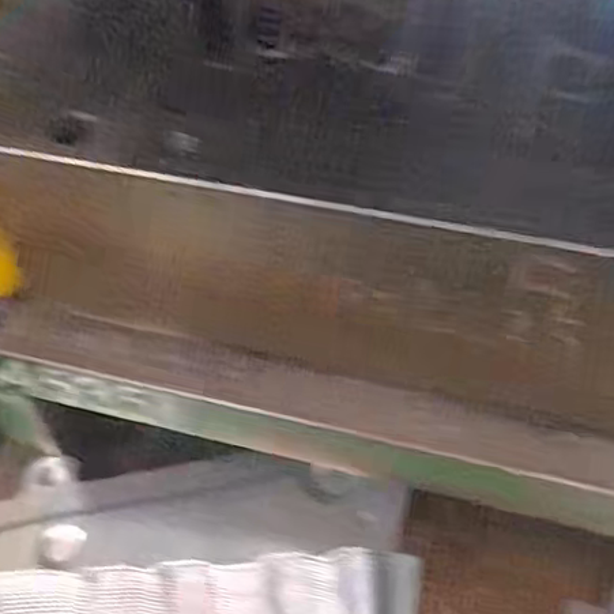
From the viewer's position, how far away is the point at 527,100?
13.08 inches

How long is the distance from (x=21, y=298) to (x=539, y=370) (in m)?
0.294

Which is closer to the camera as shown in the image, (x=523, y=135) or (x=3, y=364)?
(x=523, y=135)

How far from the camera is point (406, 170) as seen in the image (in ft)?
1.161

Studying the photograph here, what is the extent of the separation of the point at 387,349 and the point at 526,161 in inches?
4.37

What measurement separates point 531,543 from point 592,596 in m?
0.050

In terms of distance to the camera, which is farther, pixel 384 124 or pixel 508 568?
pixel 508 568

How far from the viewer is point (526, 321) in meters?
0.358

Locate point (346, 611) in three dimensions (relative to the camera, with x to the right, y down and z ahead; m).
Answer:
(0.022, 0.168, 0.406)

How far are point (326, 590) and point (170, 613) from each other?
95 millimetres

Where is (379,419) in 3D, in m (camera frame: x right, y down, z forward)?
(0.039, 0.061, 0.412)

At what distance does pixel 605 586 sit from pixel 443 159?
0.307 meters

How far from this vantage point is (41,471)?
0.518 m

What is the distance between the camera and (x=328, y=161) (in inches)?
14.24

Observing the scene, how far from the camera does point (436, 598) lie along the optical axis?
499mm

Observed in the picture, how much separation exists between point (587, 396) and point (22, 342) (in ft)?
1.085

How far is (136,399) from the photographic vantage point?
43.6 cm

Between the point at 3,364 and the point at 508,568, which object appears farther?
the point at 508,568

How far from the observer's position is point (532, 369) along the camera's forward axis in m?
0.373

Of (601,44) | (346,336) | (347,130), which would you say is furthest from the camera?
(346,336)

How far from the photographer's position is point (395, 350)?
395 millimetres

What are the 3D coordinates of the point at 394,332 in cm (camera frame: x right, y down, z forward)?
(4.3, 1.4, 39.2)

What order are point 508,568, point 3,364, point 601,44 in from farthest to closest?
point 508,568, point 3,364, point 601,44
